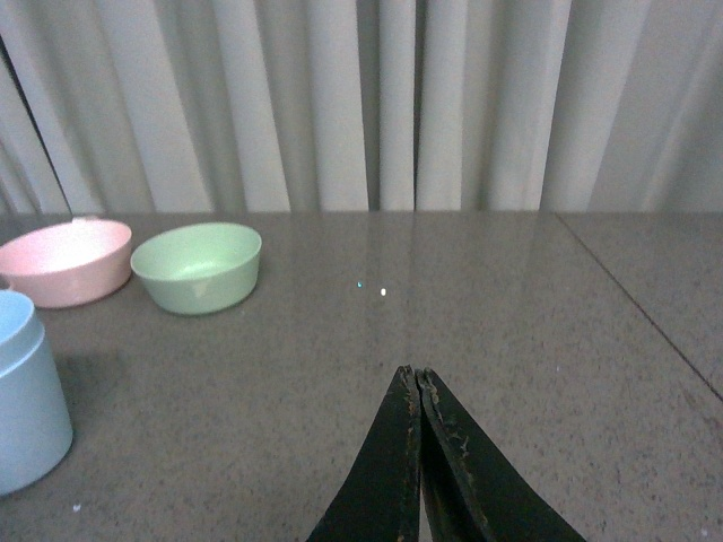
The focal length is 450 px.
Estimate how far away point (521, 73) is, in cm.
53.4
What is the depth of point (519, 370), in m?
0.340
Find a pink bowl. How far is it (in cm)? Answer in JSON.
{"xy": [88, 251], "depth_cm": 47.9}
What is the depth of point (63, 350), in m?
0.366
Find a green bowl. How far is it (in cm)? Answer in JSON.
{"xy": [174, 268], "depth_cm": 46.0}
